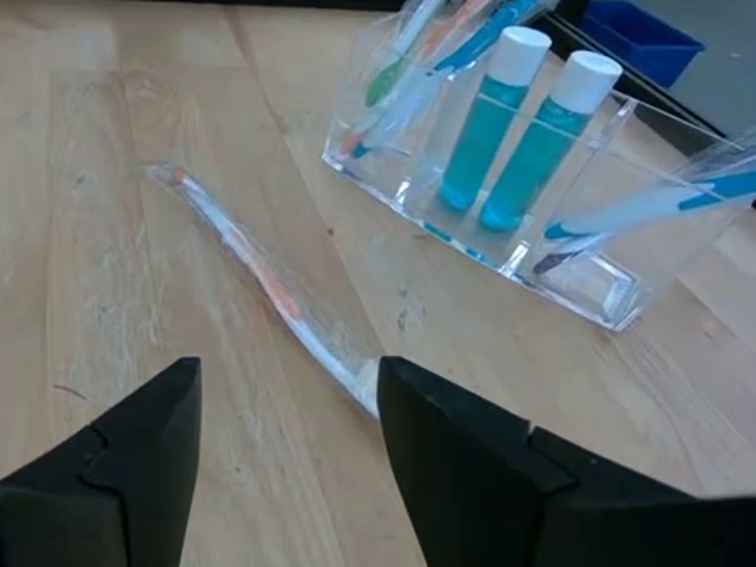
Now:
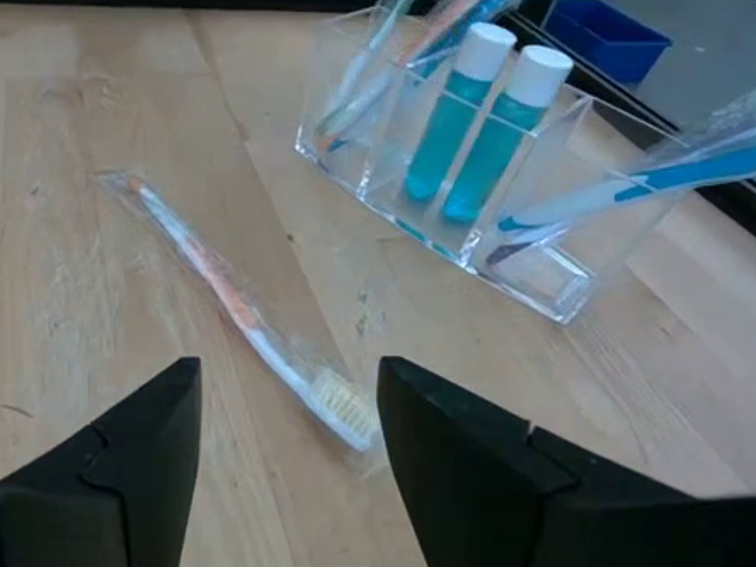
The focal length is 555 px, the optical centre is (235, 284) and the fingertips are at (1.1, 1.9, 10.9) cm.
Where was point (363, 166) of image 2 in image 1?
[397, 173]
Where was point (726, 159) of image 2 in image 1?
out of view
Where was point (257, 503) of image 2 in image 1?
[304, 488]
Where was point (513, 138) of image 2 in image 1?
[559, 144]
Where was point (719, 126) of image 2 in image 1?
out of view
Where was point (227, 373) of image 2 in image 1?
[271, 363]
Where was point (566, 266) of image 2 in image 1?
[615, 274]
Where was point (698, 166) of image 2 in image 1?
out of view
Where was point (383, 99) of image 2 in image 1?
[415, 103]
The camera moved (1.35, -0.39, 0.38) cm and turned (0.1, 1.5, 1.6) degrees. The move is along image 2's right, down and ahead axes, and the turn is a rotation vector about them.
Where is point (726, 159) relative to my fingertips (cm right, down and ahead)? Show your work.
In image 1: out of view, so can't triangulate
Depth by eye ≈ 19.6 cm
Right of the camera ≈ 17.6 cm
Down from the camera ≈ -4.5 cm
From the fingertips = (right, down, depth) - fingertips = (17.6, -4.5, 19.6) - (1.1, 1.9, 10.9) = (16.5, -6.4, 8.7) cm
Is that point where the fingertips would close? no
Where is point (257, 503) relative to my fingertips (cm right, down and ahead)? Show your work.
In image 1: (304, 488)
Lens distortion: small
With the camera's turn undone = (304, 488) rotated by (-0.1, -1.5, -1.6) degrees = (295, 487)
Disparity in x = 295 - 257 = 38 px
Pixels from centre = 295 - 235 = 60 px
Depth = (focal length * move right - pixels from centre * move ahead) / disparity = (555 * 1.35 - 60 * 0.38) / 38 = (749.25 - 22.8) / 38 = 726.45 / 38 = 19.1 cm
Right of the camera = (x - centre x) * depth / focal length = (257 - 235) * 19.1 / 555 = 0.8 cm
Down from the camera = (y - centre y) * depth / focal length = (503 - 284) * 19.1 / 555 = 7.5 cm
From the fingertips = (right, down, depth) - fingertips = (0.8, 7.5, 19.1) - (1.1, 1.9, 10.9) = (-0.3, 5.6, 8.2) cm
Is that point where the fingertips would close? no
